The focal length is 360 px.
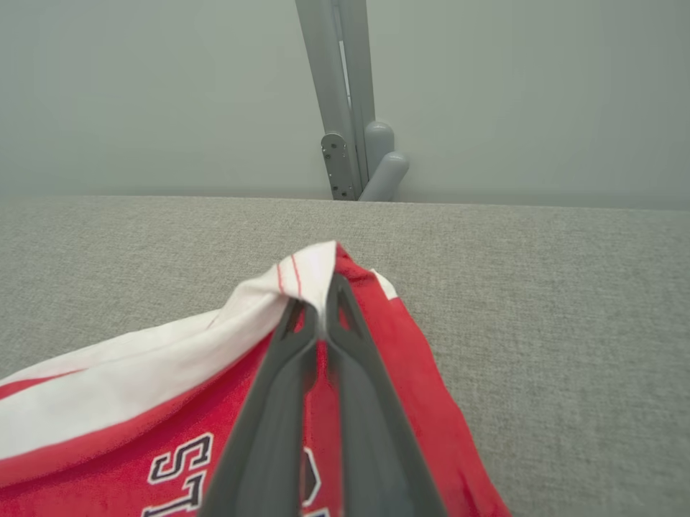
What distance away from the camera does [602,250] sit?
17.5cm

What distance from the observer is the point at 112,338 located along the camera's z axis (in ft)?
0.538

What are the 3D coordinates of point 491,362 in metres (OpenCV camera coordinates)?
(0.056, 0.040, 0.142)

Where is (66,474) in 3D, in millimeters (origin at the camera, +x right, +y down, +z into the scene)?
(-110, 86, 125)

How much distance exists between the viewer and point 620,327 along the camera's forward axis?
0.478 ft

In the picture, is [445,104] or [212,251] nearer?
[212,251]

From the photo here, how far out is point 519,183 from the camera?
446mm

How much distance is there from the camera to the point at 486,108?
1.235 ft

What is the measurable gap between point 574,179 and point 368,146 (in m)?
0.237

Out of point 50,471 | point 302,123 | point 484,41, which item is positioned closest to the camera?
point 50,471

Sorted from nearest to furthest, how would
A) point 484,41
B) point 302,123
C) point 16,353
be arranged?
1. point 16,353
2. point 484,41
3. point 302,123

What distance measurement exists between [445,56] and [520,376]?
31.2 centimetres

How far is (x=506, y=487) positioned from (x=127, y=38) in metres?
0.505

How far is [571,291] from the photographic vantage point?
0.524 feet

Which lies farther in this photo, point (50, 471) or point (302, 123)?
point (302, 123)

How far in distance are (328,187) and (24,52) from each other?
43.8cm

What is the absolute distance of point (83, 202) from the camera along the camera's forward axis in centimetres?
26.2

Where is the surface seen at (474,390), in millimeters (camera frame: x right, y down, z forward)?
(48, 49, 135)

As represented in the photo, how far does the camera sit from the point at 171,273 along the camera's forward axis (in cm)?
19.4

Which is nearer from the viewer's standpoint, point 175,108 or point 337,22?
point 337,22

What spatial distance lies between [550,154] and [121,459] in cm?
46.0

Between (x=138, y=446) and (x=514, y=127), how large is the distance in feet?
1.389

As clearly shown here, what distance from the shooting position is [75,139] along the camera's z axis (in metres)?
0.504
